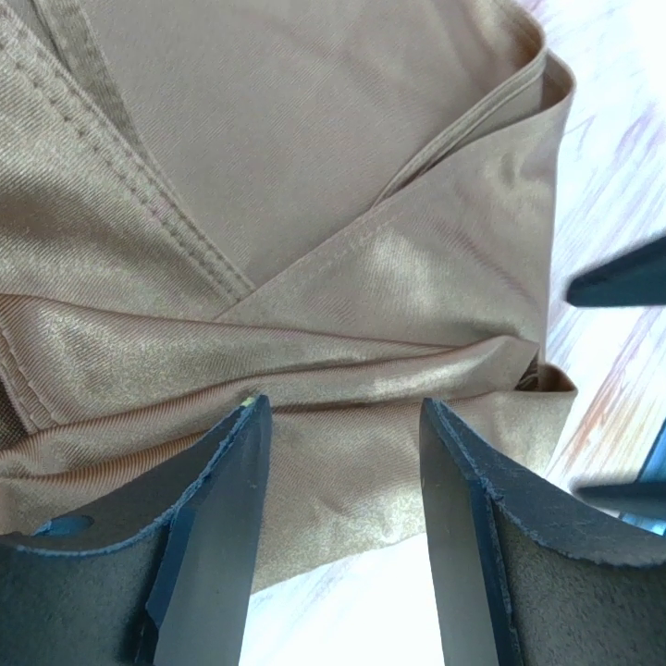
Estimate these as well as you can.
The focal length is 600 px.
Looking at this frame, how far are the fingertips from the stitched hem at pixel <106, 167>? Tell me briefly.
7.9 cm in a straight line.
